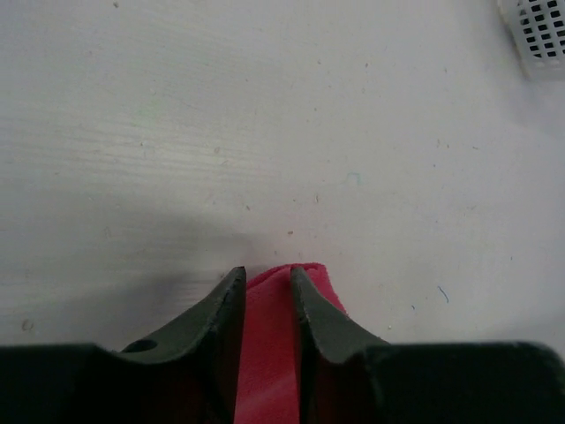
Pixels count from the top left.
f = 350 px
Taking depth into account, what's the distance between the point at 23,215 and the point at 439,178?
approximately 291 mm
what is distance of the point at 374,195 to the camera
approximately 255 mm
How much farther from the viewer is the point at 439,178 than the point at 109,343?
approximately 144 mm
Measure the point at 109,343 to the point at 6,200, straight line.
approximately 74 mm
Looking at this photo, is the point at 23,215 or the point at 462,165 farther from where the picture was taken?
the point at 462,165
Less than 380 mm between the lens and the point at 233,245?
yes
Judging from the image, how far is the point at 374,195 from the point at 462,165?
approximately 124 mm
